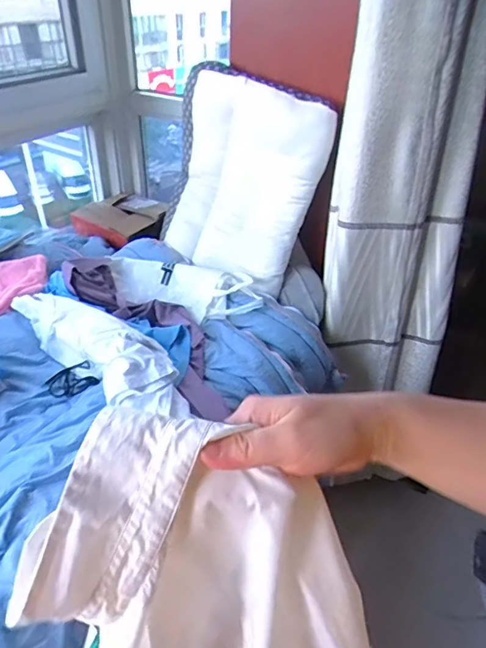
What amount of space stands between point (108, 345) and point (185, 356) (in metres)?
0.17

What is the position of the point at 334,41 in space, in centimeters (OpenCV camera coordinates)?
(20.1, -61.9, 105.2)

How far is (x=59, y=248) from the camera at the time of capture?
139.8 cm

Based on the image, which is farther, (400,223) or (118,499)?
(400,223)

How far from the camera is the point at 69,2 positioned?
51.81 inches

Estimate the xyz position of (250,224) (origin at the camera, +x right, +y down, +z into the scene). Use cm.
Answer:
(2.1, -27.4, 132.7)

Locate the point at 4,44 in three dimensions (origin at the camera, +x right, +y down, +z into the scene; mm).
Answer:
(-669, -784, 1351)

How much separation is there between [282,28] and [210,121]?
27.7cm

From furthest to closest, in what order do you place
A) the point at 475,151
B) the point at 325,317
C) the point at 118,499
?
the point at 325,317, the point at 475,151, the point at 118,499

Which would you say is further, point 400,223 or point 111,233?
point 111,233

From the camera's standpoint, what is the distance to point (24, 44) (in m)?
1.36

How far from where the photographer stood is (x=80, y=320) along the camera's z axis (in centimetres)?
108.7

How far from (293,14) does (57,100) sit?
0.80 m

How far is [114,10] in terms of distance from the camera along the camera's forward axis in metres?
1.39

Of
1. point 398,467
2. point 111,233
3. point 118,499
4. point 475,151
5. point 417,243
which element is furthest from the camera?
point 111,233

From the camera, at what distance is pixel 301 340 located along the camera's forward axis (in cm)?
123.7

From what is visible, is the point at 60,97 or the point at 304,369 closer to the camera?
the point at 304,369

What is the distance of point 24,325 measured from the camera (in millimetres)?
1139

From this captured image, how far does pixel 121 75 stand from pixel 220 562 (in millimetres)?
1563

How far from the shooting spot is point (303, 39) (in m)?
1.12

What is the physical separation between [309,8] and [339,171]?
354 millimetres

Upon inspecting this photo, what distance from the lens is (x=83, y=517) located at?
276 millimetres

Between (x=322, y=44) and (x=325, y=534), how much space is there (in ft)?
3.59
